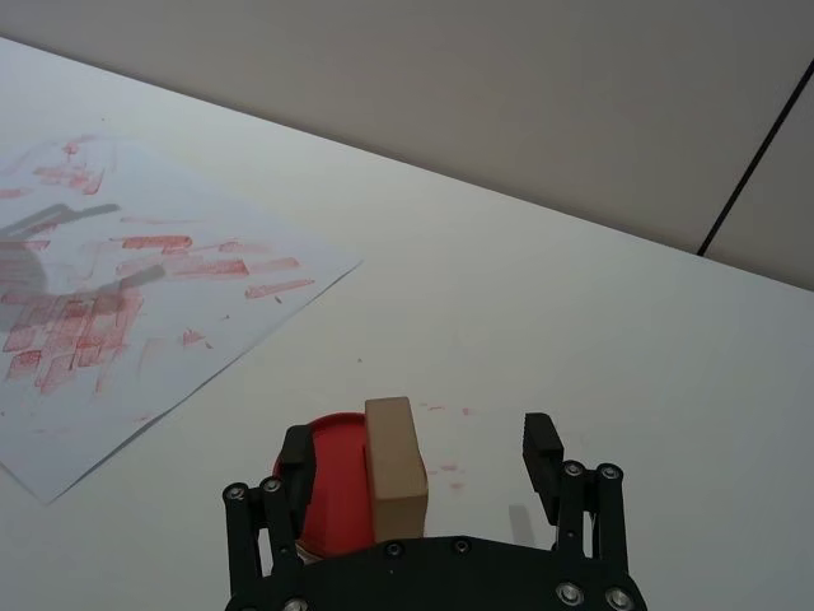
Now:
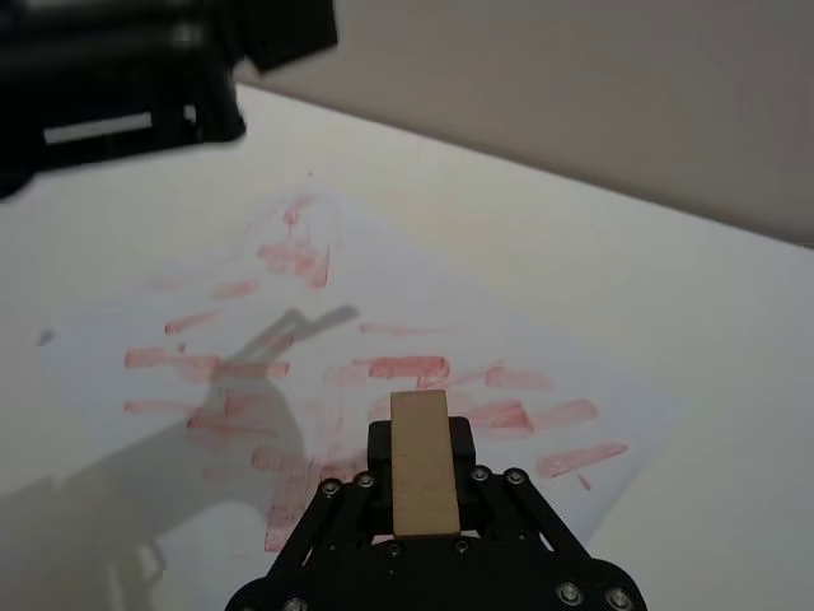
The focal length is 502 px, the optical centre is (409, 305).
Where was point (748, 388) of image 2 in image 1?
[413, 251]
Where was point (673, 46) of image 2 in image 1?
[371, 27]
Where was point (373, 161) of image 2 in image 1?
[158, 115]
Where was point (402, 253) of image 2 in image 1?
[169, 174]
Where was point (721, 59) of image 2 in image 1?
[401, 38]
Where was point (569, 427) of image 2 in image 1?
[276, 272]
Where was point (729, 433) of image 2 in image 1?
[391, 273]
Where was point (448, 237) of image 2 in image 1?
[212, 165]
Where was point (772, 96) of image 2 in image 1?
[435, 65]
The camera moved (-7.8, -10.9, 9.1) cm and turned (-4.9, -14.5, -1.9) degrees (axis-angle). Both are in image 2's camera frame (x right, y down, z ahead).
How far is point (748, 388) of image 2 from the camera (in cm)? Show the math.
Same point in image 1: (413, 251)
Lens distortion: small
Corrected for the turn = (413, 251) rotated by (4.9, 14.5, 1.9) degrees = (547, 206)
Disparity in x = 547 - 748 = -201 px
Pixels from centre = 547 - 409 = 138 px
Depth = (focal length * move right - pixels from centre * move ahead) / disparity = (502 * (-7.8) - 138 * 9.1) / (-201) = (-3915.6 - 1255.8) / (-201) = -5171.4 / (-201) = 25.7 cm
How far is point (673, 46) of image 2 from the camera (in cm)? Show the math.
Same point in image 1: (371, 27)
Lens distortion: small
Corrected for the turn = (371, 27) rotated by (4.9, 14.5, 1.9) degrees = (511, -36)
Disparity in x = 511 - 673 = -162 px
Pixels from centre = 511 - 409 = 102 px
Depth = (focal length * move right - pixels from centre * move ahead) / disparity = (502 * (-7.8) - 102 * 9.1) / (-162) = (-3915.6 - 928.2) / (-162) = -4843.8 / (-162) = 29.9 cm
